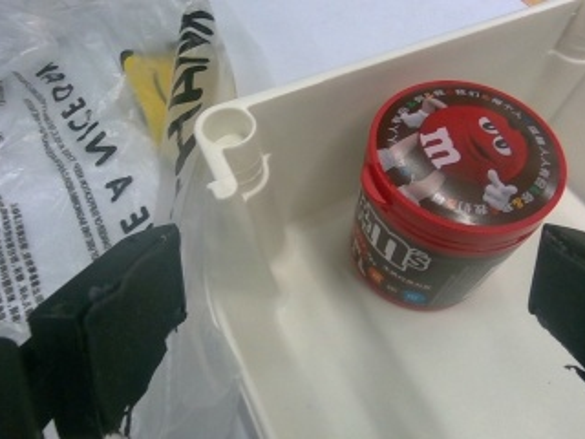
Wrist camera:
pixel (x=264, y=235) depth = 6.6 inches
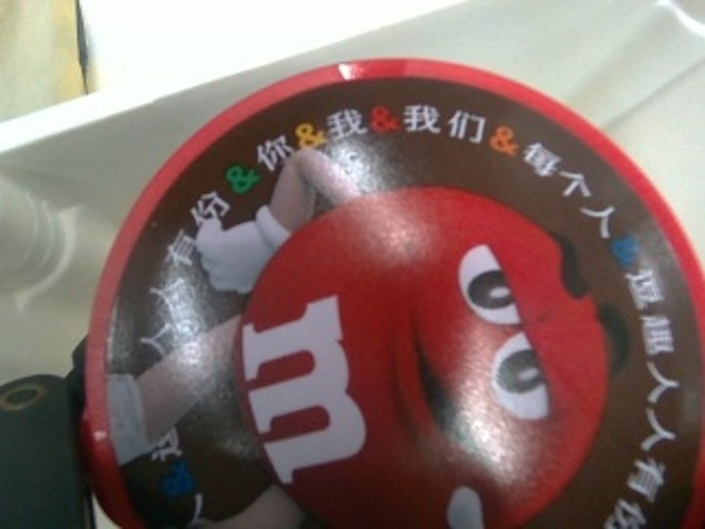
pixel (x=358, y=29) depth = 3.3 inches
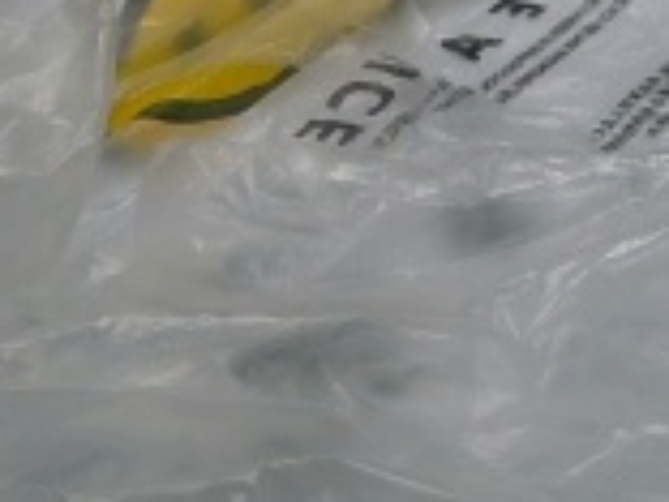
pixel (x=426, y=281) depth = 7.6 inches
